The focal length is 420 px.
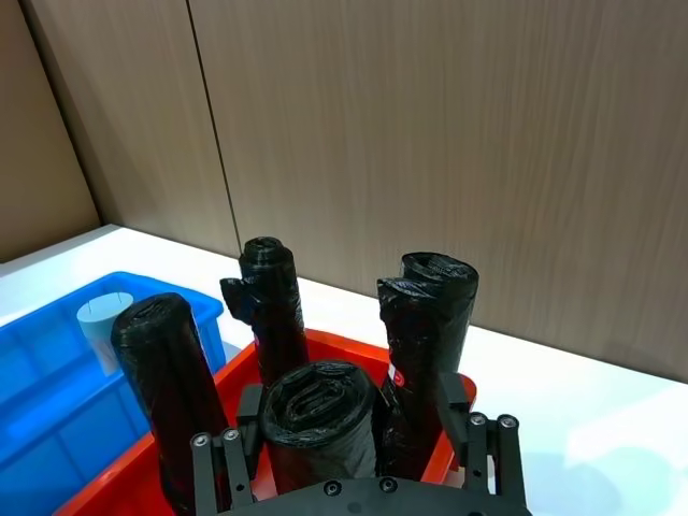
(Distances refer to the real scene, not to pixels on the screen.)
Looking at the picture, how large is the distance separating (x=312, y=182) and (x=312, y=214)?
4.3 centimetres

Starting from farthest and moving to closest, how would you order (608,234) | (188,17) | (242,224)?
(242,224), (188,17), (608,234)

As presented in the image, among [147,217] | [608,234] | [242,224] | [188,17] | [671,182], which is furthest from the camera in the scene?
[147,217]

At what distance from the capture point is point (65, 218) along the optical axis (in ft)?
2.630

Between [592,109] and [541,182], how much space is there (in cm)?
6.8

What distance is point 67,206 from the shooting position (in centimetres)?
80.2

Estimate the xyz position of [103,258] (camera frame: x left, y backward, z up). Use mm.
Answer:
(401, -707, 0)

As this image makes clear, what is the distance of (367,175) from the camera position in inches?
18.23

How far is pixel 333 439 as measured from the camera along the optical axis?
14.5cm

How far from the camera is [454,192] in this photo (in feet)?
1.355

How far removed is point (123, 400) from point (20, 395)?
162 millimetres

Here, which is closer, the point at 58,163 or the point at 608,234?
the point at 608,234

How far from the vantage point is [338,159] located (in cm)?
47.6

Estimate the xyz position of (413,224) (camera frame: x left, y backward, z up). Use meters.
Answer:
(-0.076, -0.455, 0.037)

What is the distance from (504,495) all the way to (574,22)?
1.067 feet

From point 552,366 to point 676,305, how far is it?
0.113 metres

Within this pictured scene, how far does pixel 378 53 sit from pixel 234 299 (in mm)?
267

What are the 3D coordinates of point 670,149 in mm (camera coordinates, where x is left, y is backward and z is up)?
(-236, -302, 78)

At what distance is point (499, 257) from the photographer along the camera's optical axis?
0.414m

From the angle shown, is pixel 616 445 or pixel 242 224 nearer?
pixel 616 445

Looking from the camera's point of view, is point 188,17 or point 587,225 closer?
point 587,225

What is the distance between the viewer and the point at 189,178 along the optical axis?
0.649 metres

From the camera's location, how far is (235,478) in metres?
0.123
